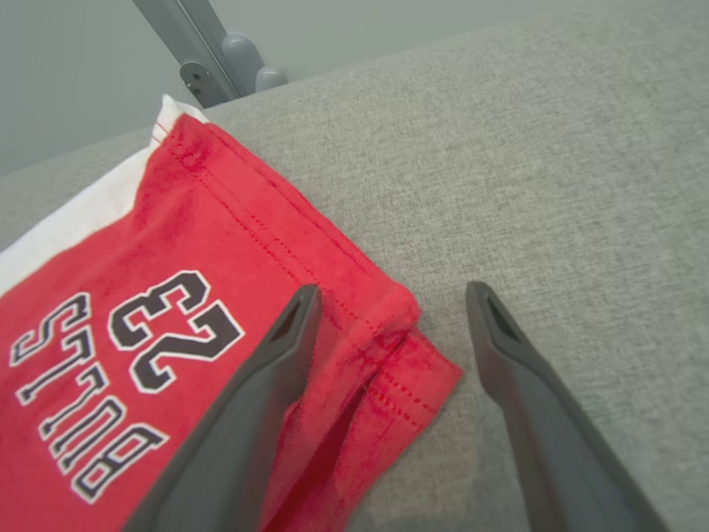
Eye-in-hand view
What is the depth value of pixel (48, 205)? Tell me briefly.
Around 0.188 m.
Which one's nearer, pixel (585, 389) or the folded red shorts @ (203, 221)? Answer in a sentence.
It's pixel (585, 389).
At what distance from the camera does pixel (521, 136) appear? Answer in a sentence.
I'd estimate 0.135 m.
